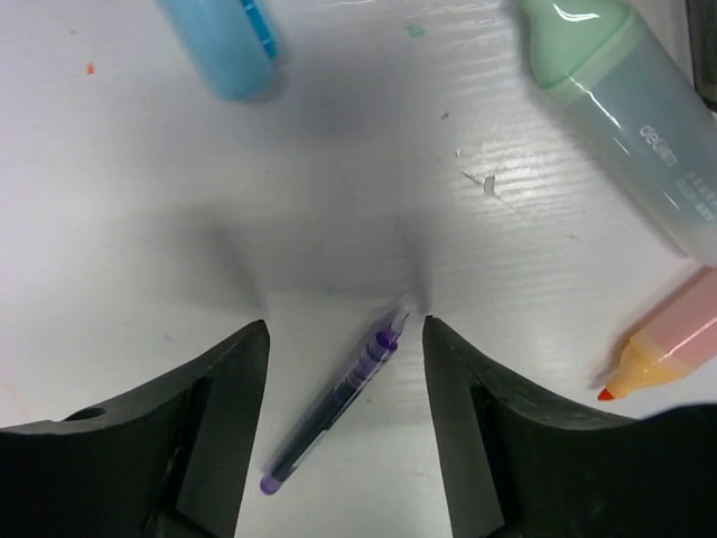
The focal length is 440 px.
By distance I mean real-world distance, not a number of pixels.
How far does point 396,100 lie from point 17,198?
0.116 metres

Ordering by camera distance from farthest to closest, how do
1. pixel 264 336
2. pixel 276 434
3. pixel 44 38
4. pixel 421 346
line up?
pixel 276 434
pixel 421 346
pixel 264 336
pixel 44 38

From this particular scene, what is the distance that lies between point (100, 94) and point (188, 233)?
0.144ft

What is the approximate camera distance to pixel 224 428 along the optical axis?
100mm

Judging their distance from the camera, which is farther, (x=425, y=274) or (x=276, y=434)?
(x=276, y=434)

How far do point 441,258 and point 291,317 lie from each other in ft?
0.183

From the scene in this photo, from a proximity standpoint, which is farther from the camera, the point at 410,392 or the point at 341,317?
the point at 410,392

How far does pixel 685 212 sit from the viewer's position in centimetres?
12.5

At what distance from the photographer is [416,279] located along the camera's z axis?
14.6 centimetres

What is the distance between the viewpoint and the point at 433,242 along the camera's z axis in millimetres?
138

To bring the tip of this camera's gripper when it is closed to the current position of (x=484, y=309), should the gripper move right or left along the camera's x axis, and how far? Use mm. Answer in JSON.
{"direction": "right", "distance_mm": 48}

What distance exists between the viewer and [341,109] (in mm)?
116

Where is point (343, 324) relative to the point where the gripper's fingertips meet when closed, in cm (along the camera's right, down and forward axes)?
(-0.1, -0.1, 0.8)

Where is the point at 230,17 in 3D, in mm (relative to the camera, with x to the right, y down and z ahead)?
(-27, -52, 90)

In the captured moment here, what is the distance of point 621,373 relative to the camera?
15.7cm

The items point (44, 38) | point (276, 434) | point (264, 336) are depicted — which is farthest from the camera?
point (276, 434)

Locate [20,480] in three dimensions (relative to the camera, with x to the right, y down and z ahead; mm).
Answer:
(-36, 22, 46)

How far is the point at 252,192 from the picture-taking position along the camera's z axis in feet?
0.425

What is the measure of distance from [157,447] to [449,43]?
0.348ft

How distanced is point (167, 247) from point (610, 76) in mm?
131

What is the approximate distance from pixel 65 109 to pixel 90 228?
1.42 inches

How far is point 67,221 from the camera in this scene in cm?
13.5

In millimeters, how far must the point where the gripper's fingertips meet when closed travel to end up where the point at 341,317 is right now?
7

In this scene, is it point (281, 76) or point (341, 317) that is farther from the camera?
point (341, 317)

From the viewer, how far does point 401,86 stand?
11.3 centimetres

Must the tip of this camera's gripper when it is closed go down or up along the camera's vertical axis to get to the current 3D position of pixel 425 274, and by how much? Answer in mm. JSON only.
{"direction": "up", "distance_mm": 19}

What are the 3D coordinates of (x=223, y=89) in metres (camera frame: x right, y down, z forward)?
(-0.030, -0.040, 0.097)
